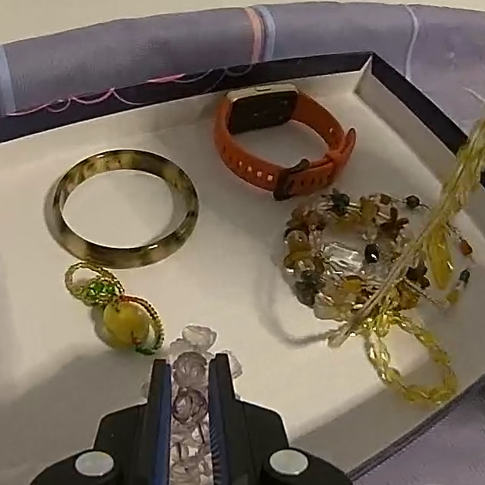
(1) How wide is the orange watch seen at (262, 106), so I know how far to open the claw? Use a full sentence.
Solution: Edge to edge, the orange watch seen at (262, 106) spans 0.066 m.
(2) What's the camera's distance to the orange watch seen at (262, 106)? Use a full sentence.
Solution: The distance between the lens and the orange watch seen at (262, 106) is 0.235 m.
